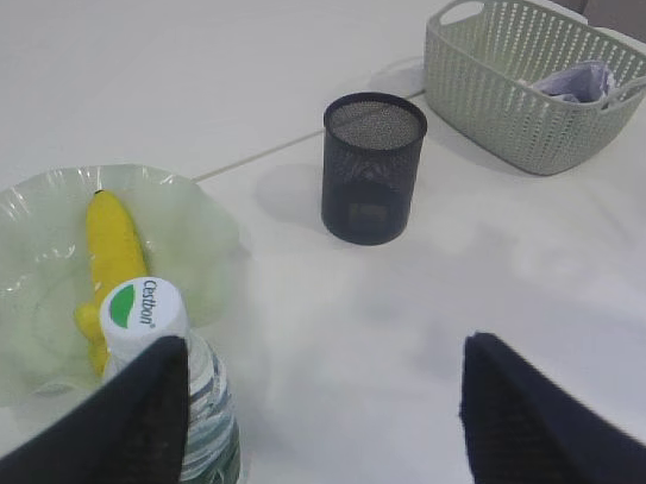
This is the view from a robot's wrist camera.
Input: Depth of the basket seen at (x=506, y=87) minus depth of the bottle seen at (x=212, y=429) in mm? Answer in a sentence.
Output: From the camera, the basket seen at (x=506, y=87) is more distant than the bottle seen at (x=212, y=429) by 263 mm.
Input: Looking at this photo, what's the depth of the point at (x=165, y=459) in mm? Answer in a sentence.
Output: The point at (x=165, y=459) has a depth from the camera of 106 mm.
Input: What's the depth of the point at (x=634, y=274) in this frame in mm? Answer in a sentence.
Output: The range from the camera to the point at (x=634, y=274) is 493 mm.
Input: What depth would a depth sensor at the camera report for the point at (x=119, y=337) in mm? Answer in a sentence.
Output: The z-distance from the camera to the point at (x=119, y=337) is 222 mm.
Input: Now determine: the point at (x=314, y=372) or the point at (x=113, y=36), which is farther from the camera? Answer in a sentence.
Output: Comparing how far the point at (x=314, y=372) and the point at (x=113, y=36) are from the camera, the farther is the point at (x=113, y=36).
Input: Is the point at (x=184, y=117) nearer the camera than the point at (x=288, y=372), or is it the reverse? Answer in a sentence.
Output: Of the point at (x=288, y=372) and the point at (x=184, y=117), the one nearer the lens is the point at (x=288, y=372).
Input: Could you tell me how far apart the basket seen at (x=506, y=87) and the bottle seen at (x=212, y=429) really are in mm? Answer in a sentence.
Output: A string stretched from the basket seen at (x=506, y=87) to the bottle seen at (x=212, y=429) would measure 413 mm.
